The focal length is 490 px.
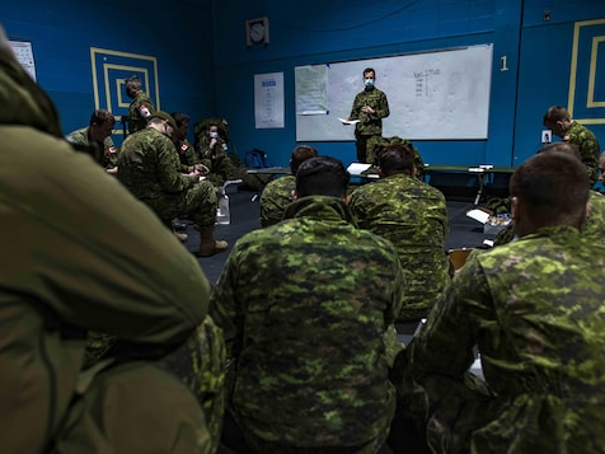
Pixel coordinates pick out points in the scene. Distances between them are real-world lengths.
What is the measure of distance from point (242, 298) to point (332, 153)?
6.64 metres

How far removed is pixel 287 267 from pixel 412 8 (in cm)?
652

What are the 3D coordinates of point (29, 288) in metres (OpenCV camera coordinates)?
(-0.29, 0.07, 0.52)

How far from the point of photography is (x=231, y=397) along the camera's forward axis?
138cm

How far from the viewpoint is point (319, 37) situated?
24.9ft

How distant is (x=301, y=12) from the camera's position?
7679mm

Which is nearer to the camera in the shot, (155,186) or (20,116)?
(20,116)

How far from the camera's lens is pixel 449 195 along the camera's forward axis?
692 cm

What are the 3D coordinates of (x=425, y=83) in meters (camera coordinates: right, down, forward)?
(1.69, -1.98, 6.85)

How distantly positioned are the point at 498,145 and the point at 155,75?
5104mm

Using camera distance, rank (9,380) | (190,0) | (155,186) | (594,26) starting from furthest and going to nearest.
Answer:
(190,0)
(594,26)
(155,186)
(9,380)

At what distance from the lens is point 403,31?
6.92 metres

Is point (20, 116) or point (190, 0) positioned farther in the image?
point (190, 0)

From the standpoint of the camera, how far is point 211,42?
862 cm

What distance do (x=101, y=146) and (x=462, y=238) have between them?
3436 mm

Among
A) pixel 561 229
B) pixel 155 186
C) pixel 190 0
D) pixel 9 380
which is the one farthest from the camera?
pixel 190 0

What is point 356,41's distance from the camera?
731 centimetres

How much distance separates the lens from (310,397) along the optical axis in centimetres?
129

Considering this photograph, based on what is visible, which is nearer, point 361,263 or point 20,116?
point 20,116

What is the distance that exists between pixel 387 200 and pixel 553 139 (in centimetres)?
464

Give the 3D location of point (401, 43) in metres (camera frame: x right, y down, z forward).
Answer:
(1.38, -2.57, 6.97)

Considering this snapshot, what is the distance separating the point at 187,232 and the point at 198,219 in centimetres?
109

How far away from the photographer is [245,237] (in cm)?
139
